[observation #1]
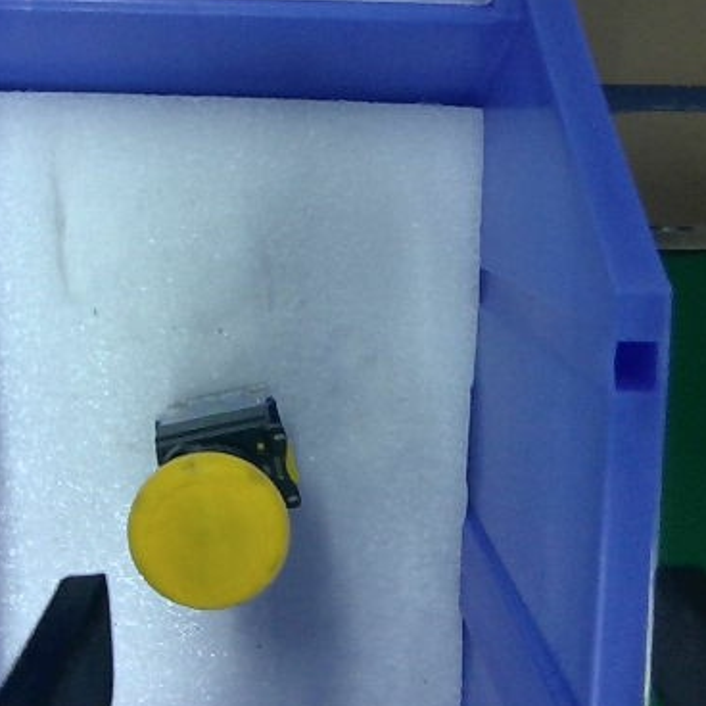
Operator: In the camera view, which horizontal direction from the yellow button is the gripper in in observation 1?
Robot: right
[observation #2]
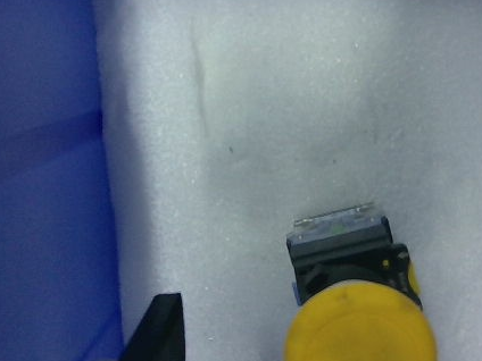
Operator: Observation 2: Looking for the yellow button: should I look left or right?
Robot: right
